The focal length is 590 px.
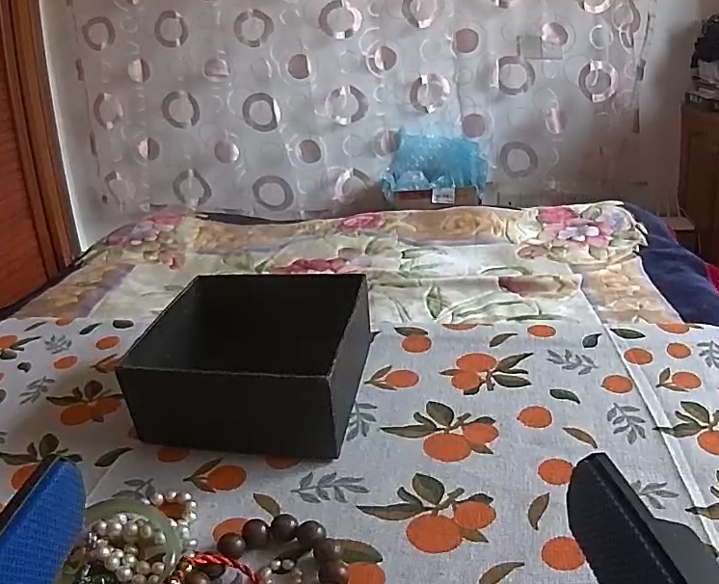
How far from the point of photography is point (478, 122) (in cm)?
211.2

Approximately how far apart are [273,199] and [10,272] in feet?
3.936

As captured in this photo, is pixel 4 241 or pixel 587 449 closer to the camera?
pixel 587 449

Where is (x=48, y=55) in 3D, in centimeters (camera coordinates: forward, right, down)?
(206.8, -126.8, -98.3)

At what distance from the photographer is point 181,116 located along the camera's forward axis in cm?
216.3

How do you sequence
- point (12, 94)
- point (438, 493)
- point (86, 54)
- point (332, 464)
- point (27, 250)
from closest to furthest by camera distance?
1. point (438, 493)
2. point (332, 464)
3. point (12, 94)
4. point (27, 250)
5. point (86, 54)

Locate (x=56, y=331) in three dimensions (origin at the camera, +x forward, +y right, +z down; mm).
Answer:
(486, -272, 36)

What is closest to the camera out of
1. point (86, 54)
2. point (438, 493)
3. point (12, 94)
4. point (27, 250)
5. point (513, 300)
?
point (438, 493)

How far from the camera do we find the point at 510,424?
33.6 cm

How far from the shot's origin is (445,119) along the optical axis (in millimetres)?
2130

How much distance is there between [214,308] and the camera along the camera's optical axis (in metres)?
0.424

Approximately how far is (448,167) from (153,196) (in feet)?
3.866

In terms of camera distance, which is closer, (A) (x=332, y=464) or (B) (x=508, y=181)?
(A) (x=332, y=464)

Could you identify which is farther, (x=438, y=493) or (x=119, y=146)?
(x=119, y=146)

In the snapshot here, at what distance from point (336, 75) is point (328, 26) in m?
0.188

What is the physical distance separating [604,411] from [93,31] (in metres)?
2.352

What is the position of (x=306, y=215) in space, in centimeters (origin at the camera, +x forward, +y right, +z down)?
(229.3, -20.7, -29.8)

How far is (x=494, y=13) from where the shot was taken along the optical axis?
193.1 cm

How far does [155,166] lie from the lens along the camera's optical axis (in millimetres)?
2255

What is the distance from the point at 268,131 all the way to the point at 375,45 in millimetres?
515

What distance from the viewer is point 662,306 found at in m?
1.036

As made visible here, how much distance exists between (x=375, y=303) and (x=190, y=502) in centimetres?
86.8

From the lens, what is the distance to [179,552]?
0.801ft
